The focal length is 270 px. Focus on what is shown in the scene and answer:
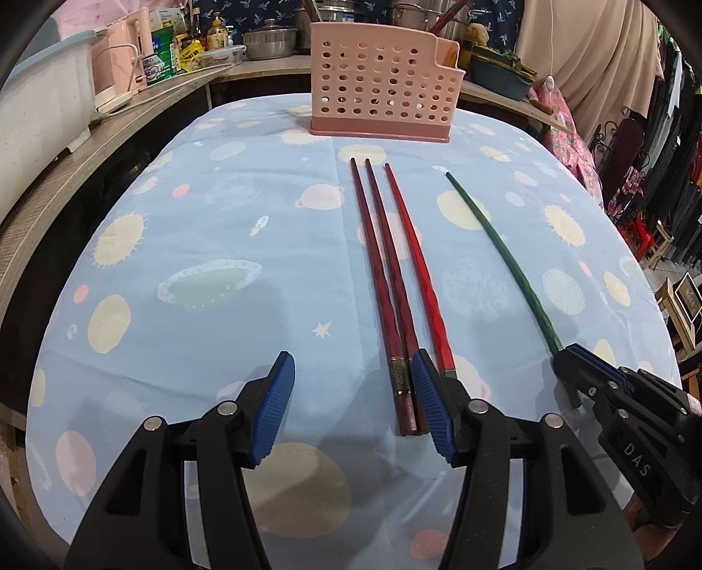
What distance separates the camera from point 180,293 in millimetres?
151

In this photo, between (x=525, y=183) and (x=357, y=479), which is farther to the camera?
(x=525, y=183)

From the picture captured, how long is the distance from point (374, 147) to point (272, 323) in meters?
0.23

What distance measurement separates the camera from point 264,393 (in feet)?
0.28

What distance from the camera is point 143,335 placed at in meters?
0.13

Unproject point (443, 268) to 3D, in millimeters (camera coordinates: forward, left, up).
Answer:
(176, -63, 10)

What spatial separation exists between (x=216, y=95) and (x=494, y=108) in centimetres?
84.3

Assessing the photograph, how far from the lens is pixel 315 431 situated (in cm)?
11.4

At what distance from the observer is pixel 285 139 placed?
0.28m

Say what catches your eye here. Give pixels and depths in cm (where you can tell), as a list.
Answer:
- basket (377, 83): 24.3 cm
- wooden counter (66, 176)
- table (198, 246): 17.5 cm
- green chopstick (507, 257): 18.8 cm

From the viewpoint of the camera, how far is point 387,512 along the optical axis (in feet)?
0.30

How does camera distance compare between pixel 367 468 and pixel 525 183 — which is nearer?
pixel 367 468

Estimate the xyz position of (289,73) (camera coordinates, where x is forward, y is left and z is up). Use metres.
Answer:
(0.488, 0.149, 0.506)

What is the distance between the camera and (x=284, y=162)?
0.25 m

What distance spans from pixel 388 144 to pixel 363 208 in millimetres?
135

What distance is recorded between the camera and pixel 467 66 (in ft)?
2.11

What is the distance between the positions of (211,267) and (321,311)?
0.275ft

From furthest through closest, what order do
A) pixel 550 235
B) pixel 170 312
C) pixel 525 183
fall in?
pixel 525 183
pixel 550 235
pixel 170 312
